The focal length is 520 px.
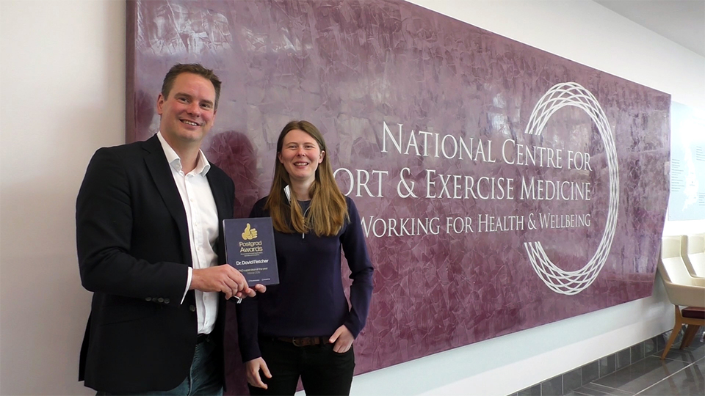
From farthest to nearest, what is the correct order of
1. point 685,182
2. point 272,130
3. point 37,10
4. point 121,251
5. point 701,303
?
point 685,182 > point 701,303 > point 272,130 > point 37,10 > point 121,251

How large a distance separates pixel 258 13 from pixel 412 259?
1487 millimetres

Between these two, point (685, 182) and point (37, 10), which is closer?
point (37, 10)

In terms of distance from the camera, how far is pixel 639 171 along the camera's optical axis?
15.6 feet

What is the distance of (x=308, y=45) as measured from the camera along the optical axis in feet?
8.07

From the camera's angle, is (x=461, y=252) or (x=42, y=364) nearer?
(x=42, y=364)

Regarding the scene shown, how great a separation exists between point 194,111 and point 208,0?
70 centimetres

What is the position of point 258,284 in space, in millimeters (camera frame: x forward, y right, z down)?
(1703, -308, 281)

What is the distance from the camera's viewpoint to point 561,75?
12.9ft

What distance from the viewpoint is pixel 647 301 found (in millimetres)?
5074

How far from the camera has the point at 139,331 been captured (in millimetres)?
1568

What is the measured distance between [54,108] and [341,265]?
4.55 ft

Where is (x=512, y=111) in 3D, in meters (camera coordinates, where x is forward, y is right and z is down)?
(3.51, 1.07, -0.59)

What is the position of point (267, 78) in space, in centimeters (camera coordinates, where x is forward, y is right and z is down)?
(232, -38, -53)

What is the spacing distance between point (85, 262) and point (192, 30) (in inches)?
40.9

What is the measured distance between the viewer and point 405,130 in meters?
2.85

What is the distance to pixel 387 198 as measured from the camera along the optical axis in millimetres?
2758

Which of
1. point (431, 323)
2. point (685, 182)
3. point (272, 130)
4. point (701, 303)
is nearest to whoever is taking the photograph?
point (272, 130)

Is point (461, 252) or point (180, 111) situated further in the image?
point (461, 252)

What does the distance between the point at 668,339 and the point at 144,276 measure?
17.4ft

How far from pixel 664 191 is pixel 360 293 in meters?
4.32

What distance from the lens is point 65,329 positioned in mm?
1865

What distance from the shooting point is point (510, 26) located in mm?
3633
